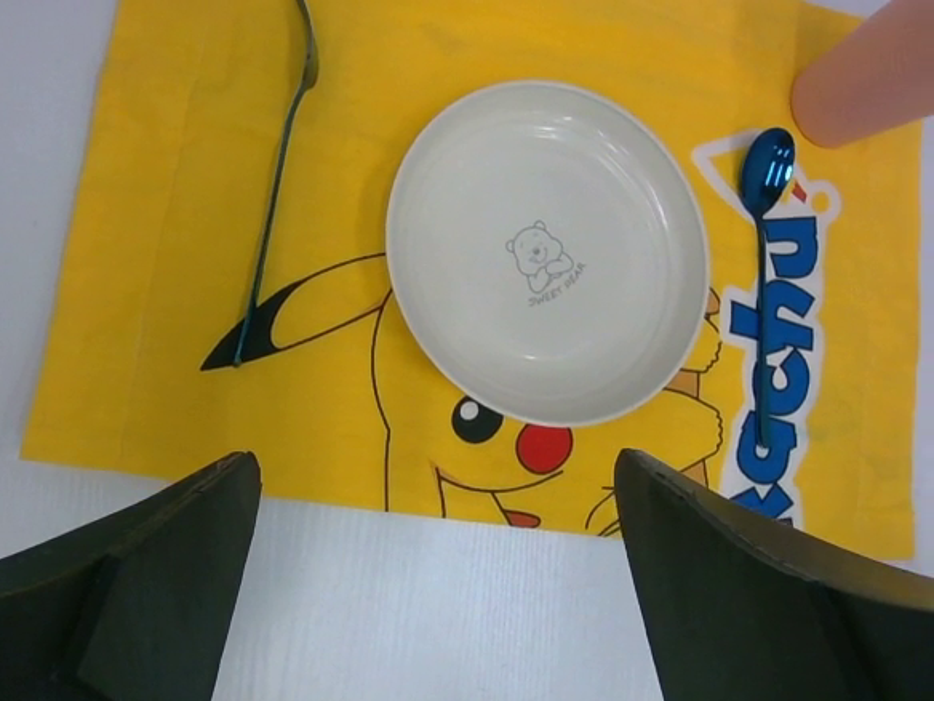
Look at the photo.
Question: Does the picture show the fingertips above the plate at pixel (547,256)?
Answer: no

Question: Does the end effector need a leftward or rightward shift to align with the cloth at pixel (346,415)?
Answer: left

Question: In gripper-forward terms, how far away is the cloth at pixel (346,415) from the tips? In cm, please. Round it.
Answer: roughly 12 cm

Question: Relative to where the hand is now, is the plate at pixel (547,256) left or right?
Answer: right

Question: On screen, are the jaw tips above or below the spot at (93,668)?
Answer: above

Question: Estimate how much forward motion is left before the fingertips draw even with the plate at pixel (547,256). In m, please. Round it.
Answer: roughly 0.22 m

